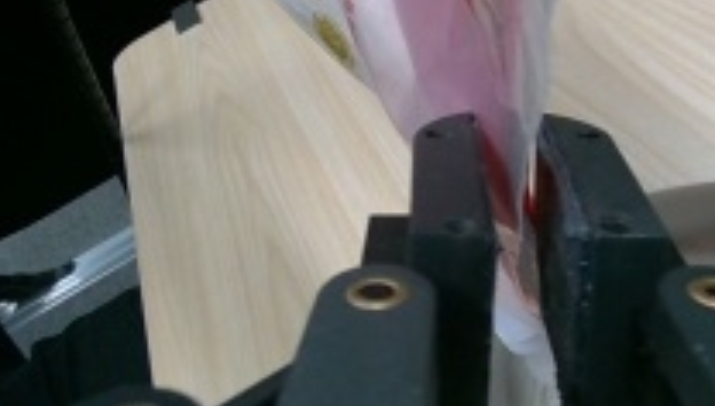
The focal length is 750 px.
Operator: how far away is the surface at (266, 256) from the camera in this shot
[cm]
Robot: Approx. 36.2 centimeters.
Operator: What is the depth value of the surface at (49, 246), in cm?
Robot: Approx. 157.5 centimeters.
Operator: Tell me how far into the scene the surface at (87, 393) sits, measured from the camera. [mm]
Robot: Approx. 459 millimeters.
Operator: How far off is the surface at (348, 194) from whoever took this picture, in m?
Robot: Approx. 0.365 meters.
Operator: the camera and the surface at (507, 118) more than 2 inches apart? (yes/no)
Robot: Yes.
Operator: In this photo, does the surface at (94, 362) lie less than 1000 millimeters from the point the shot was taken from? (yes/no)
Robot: Yes.
